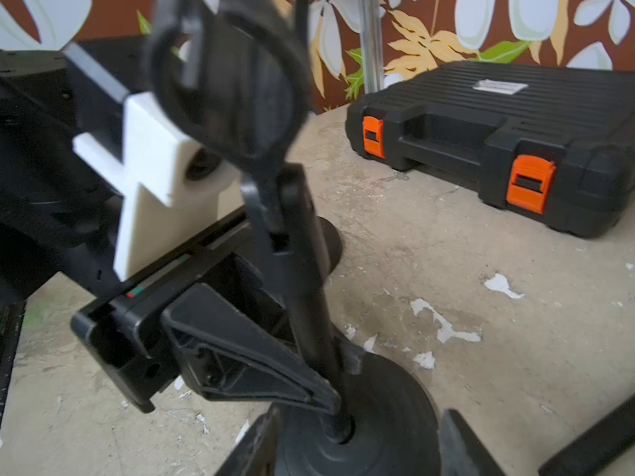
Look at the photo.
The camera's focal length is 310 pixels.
### How big a vertical shift, in the gripper's frame, aims the gripper at the black case near <605, 123> (metres)? Answer in JSON. Count down as positive.
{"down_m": -0.06}

### Suppose you drive the end effector forward by 0.6 metres. Would you still come up short of the black case near <605, 123>? Answer in JSON.
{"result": false}

### The black case near <605, 123> - right of the hand or not? Answer in JSON.
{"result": true}

